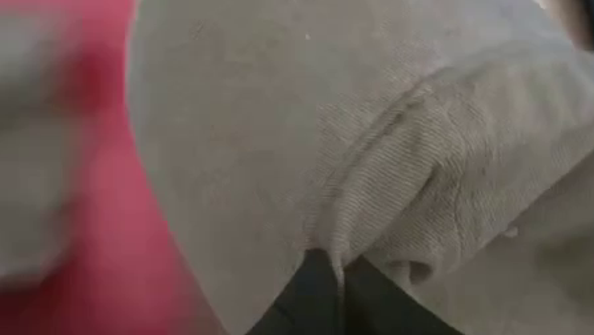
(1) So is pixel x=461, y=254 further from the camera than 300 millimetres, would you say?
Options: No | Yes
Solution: No
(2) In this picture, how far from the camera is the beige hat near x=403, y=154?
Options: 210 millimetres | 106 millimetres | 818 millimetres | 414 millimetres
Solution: 106 millimetres
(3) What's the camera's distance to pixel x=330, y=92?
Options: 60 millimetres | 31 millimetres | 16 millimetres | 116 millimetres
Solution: 116 millimetres
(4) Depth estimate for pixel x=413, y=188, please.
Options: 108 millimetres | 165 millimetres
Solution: 108 millimetres
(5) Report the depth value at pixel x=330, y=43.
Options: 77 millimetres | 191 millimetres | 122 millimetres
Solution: 122 millimetres
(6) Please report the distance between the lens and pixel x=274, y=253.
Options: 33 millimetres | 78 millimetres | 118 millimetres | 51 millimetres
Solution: 118 millimetres
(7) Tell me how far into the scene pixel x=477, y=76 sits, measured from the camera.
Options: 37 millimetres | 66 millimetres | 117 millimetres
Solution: 117 millimetres
